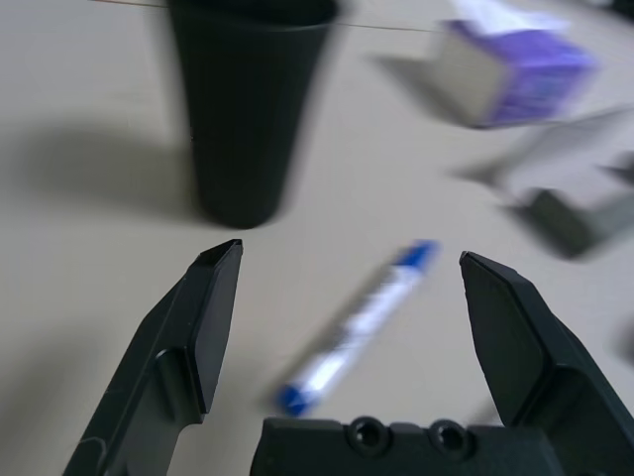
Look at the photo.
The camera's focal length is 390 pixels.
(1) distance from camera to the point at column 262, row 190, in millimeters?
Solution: 234 millimeters.
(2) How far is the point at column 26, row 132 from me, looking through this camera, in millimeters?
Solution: 298 millimeters.
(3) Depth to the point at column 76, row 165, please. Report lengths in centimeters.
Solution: 27.7 centimeters.
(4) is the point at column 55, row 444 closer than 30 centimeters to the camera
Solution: Yes.
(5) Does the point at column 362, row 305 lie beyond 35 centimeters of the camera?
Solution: No.
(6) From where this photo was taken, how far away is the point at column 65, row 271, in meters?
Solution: 0.230 meters.
